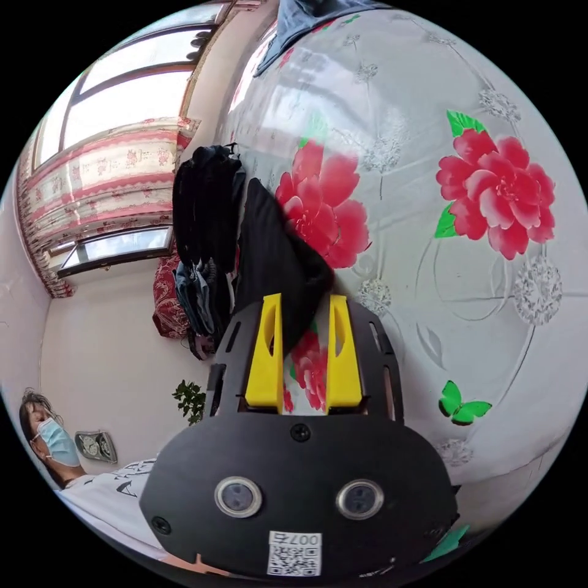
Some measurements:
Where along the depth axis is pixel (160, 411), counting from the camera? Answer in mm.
1178
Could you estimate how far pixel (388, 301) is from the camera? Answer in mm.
145
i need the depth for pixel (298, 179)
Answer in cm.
23.6
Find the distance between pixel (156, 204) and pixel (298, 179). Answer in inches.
87.5
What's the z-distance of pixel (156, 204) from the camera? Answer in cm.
142.5
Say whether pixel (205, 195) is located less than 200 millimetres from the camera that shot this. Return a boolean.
False
